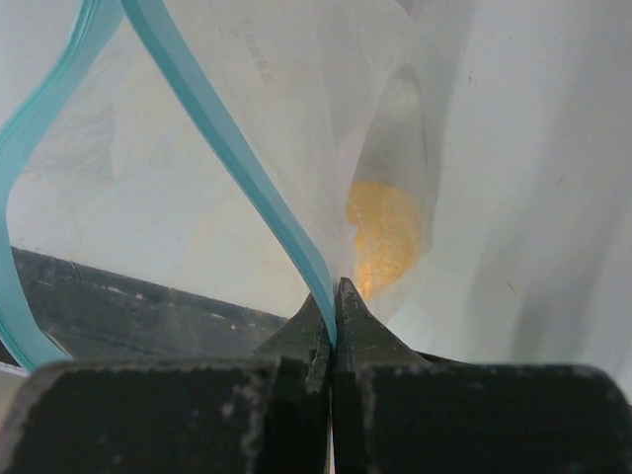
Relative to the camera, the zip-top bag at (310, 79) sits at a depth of 32.4 cm.
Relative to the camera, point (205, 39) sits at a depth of 33.0 cm.
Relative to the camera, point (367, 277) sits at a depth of 35.5 cm.
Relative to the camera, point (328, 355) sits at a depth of 8.5 cm.
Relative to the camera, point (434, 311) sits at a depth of 36.6 cm.
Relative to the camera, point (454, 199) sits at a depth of 33.7 cm.
